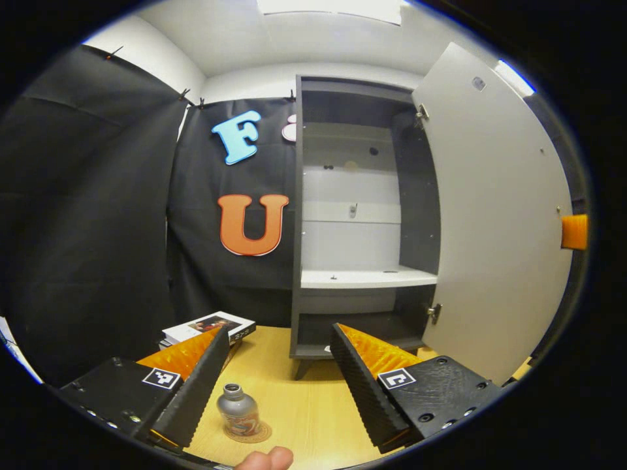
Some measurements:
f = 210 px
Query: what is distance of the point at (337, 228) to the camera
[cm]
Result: 68.4 cm
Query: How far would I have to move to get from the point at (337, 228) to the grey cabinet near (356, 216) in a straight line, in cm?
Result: 7.7 cm
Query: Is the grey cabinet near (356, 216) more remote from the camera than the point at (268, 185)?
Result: nope
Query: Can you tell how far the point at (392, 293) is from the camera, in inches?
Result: 26.8 in
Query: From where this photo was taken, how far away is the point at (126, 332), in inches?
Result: 19.9 in
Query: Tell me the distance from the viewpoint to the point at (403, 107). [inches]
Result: 19.2 in
